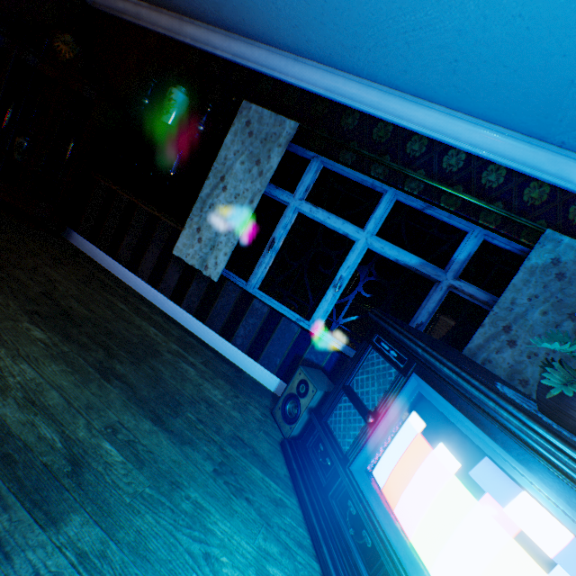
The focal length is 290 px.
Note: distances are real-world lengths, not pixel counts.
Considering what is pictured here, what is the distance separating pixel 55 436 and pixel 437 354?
2.17 metres

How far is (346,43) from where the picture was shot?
2.43 m

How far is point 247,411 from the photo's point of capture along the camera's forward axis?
104 inches

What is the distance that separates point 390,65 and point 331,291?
6.71 feet

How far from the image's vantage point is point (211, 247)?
10.9ft

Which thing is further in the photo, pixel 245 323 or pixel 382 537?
pixel 245 323

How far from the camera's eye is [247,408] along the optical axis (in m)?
2.68

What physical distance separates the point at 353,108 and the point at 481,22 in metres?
1.32

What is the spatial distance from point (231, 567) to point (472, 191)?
126 inches

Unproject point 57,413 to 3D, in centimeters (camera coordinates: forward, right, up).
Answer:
(171, -137, -75)

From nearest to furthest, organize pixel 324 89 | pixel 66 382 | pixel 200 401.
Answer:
pixel 66 382, pixel 200 401, pixel 324 89

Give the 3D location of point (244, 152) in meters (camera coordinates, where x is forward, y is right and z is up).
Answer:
(3.15, -0.48, 1.48)

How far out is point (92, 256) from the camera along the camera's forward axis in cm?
400

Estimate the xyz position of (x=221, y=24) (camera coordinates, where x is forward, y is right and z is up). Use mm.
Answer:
(3129, -719, 2860)

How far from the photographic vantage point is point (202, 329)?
3.45 m

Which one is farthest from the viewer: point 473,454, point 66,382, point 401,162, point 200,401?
point 401,162

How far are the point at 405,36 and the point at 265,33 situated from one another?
5.05 feet

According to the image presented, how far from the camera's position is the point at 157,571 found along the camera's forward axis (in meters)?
1.28

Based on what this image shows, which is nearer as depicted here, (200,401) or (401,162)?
(200,401)

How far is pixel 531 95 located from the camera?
1.99m

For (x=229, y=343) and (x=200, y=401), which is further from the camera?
(x=229, y=343)

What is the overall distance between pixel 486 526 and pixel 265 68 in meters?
4.08

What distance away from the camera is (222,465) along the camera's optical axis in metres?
1.97
